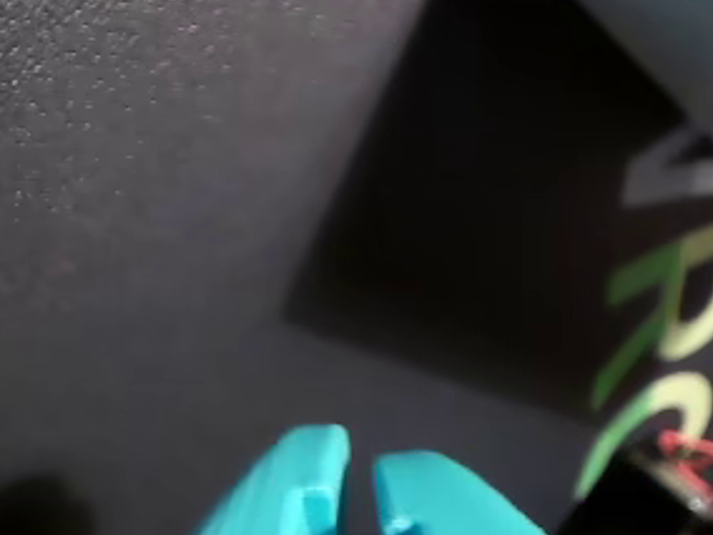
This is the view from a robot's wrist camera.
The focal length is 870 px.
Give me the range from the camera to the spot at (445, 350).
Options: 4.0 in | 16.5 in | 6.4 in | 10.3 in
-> 6.4 in
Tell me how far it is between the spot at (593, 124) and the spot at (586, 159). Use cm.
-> 0.7 cm
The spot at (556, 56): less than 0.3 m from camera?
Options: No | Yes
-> Yes
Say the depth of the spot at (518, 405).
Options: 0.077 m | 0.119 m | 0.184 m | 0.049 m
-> 0.184 m
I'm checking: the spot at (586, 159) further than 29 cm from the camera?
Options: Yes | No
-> No
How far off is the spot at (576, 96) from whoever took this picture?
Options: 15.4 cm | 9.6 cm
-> 15.4 cm
